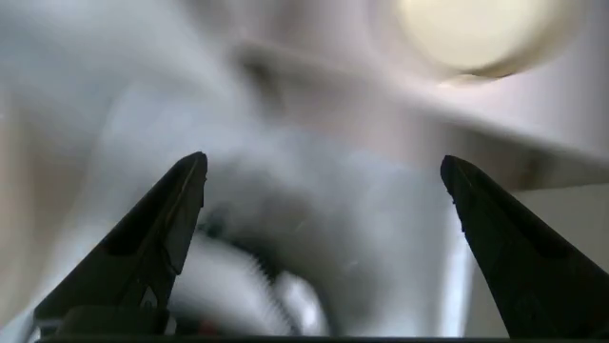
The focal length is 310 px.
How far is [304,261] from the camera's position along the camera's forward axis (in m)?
0.680

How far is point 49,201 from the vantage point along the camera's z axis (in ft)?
2.265

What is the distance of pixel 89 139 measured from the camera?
2.392 feet

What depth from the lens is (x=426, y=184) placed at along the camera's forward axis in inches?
26.24

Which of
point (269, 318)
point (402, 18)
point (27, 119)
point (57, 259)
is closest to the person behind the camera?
point (402, 18)

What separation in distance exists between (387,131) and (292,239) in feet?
1.018

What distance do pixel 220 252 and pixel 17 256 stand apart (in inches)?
21.32

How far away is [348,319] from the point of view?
655 millimetres

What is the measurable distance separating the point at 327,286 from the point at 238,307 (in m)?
0.269

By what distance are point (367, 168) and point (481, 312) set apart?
13.18 inches

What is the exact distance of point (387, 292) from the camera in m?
0.650

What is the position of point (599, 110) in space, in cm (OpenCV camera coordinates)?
(23.6, -4.8, 24.5)

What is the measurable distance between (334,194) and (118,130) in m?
0.554

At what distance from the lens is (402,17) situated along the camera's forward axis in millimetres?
279

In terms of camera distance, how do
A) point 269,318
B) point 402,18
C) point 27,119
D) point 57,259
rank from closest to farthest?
point 402,18 < point 269,318 < point 27,119 < point 57,259

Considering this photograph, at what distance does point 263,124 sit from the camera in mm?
725

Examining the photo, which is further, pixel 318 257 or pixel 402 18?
pixel 318 257

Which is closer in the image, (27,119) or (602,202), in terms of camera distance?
(602,202)

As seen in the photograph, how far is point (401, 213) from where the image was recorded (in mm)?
665

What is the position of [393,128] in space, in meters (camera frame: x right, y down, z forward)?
(0.165, -0.077, 0.566)

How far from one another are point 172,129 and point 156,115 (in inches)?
2.19

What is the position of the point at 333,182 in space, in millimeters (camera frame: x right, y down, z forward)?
(68, 27, 690)

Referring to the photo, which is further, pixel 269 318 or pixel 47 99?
pixel 47 99
